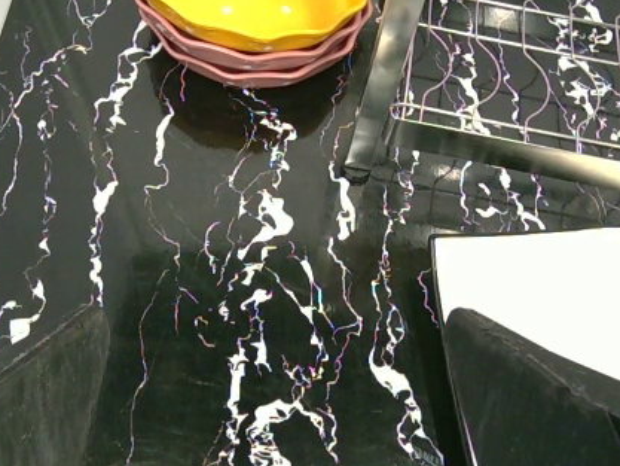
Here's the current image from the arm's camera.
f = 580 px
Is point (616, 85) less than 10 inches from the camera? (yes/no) no
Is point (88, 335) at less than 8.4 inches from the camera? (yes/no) yes
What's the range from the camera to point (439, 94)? 19.4 inches
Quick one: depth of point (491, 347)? 4.8 inches
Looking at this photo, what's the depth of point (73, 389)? 4.7 inches
